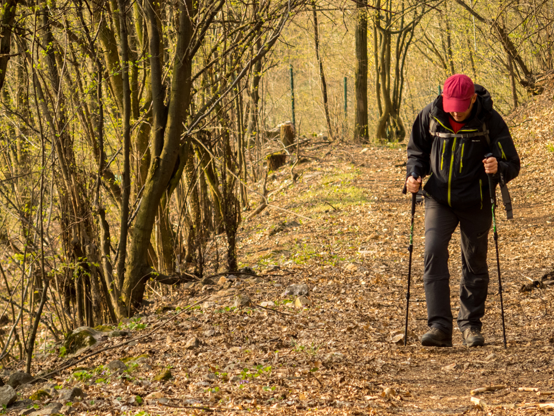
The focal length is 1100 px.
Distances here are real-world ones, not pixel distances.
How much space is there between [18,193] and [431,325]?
7.81 metres

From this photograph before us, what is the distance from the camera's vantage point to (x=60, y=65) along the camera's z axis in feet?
50.3

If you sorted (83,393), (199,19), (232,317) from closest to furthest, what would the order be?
(83,393)
(232,317)
(199,19)

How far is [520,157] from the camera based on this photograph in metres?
28.1

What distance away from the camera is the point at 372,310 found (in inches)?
460

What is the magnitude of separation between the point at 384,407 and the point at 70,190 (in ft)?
25.8

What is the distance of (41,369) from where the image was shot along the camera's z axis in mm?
11469

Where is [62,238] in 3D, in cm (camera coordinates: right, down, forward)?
(-276, 39, 1409)

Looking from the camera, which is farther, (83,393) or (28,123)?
(28,123)

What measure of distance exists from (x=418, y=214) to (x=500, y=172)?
45.4ft

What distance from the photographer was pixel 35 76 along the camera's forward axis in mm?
11313

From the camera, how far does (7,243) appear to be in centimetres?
1604

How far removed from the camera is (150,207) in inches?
548

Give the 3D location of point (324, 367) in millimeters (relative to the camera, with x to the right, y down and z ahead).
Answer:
(349, 1172, 8061)

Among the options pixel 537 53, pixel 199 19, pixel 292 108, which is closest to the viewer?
pixel 199 19

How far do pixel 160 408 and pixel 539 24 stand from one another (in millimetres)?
9925

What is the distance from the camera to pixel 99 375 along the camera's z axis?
8989 millimetres

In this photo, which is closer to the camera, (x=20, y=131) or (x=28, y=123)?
(x=28, y=123)

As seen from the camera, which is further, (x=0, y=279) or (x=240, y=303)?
(x=0, y=279)

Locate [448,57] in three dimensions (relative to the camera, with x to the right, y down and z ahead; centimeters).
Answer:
(720, -631, 4613)

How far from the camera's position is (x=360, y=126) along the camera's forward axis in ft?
134

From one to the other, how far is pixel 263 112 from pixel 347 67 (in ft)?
107

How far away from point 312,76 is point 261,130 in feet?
80.5
